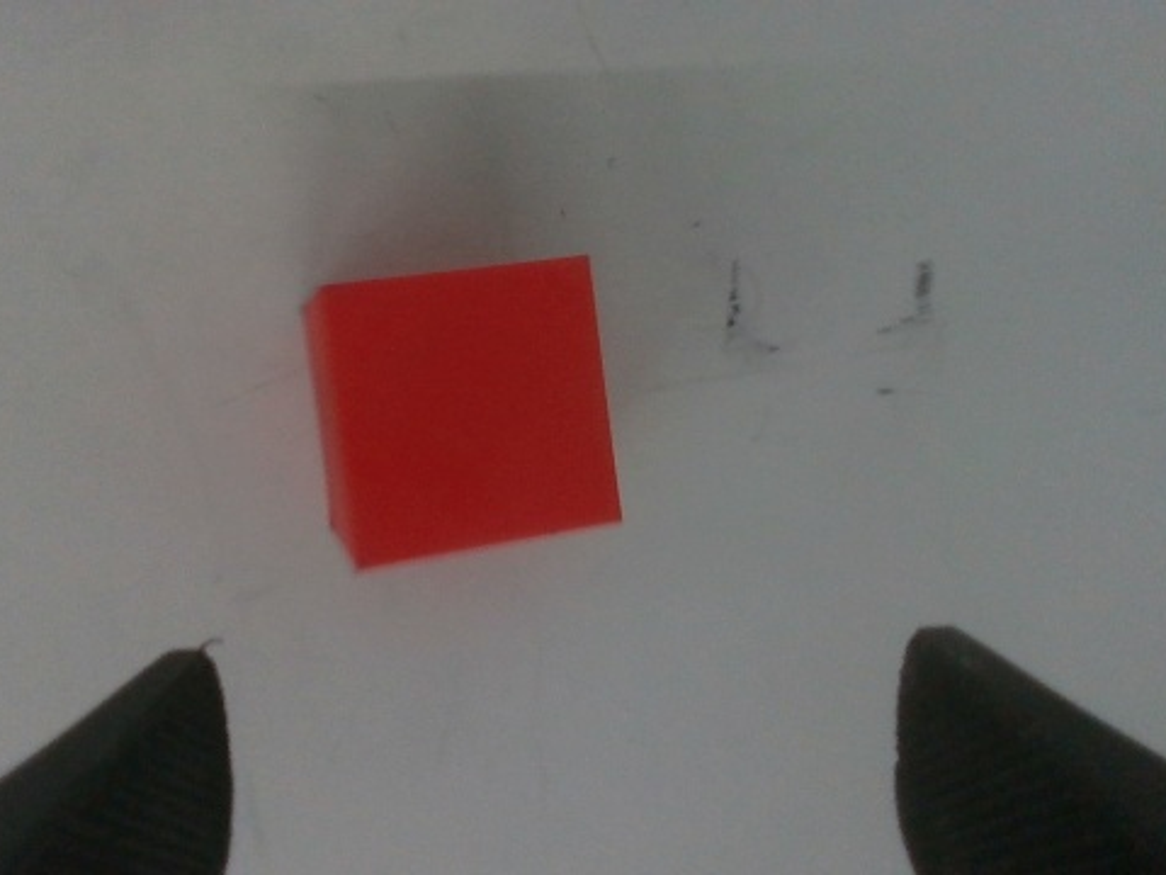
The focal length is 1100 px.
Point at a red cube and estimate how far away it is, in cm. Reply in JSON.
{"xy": [455, 353], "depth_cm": 19.1}
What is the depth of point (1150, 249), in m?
0.285
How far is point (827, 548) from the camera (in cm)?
26.6
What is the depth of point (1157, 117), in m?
0.284
